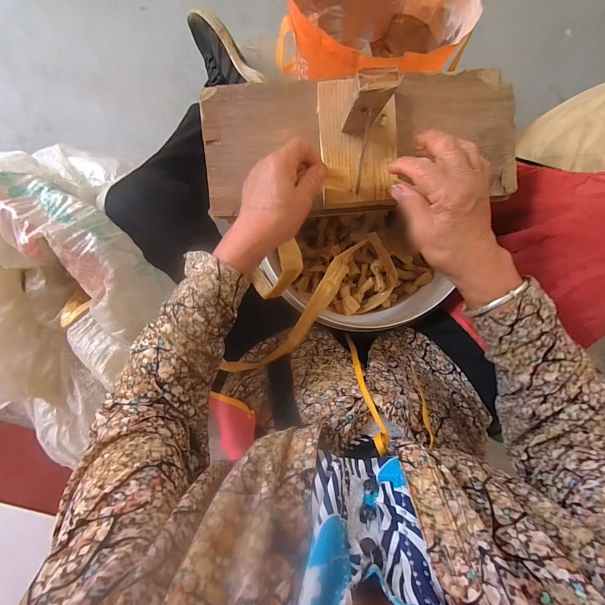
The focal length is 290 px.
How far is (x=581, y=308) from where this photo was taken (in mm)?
334

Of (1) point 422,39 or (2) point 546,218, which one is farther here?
(1) point 422,39

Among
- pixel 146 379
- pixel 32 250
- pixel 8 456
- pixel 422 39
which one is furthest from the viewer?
pixel 8 456

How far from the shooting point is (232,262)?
0.276m

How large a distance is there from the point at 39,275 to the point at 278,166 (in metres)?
0.396

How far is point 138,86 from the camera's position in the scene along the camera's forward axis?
68.4 centimetres

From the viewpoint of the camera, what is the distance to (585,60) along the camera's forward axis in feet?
2.315

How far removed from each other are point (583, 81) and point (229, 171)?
2.913 ft

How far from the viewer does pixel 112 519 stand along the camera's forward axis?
18.5cm

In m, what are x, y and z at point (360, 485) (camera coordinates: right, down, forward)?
(0.046, 0.147, 0.235)

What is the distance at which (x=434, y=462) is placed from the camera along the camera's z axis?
0.746 feet

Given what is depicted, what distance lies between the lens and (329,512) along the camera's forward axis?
0.663ft

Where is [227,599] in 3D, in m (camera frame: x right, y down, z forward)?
(-0.042, 0.165, 0.164)

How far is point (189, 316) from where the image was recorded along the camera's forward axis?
27.8cm

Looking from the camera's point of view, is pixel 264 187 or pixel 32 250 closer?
pixel 264 187

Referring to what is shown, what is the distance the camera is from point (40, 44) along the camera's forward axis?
0.685m

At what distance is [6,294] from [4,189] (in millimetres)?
161

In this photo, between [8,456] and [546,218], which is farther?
[8,456]

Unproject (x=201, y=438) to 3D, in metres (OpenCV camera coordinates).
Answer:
(-0.103, 0.138, 0.300)

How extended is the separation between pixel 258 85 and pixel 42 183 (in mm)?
305

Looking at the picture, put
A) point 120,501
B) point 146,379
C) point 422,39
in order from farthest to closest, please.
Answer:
point 422,39, point 146,379, point 120,501

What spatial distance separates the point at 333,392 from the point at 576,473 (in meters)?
0.214

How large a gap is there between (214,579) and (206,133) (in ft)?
1.392
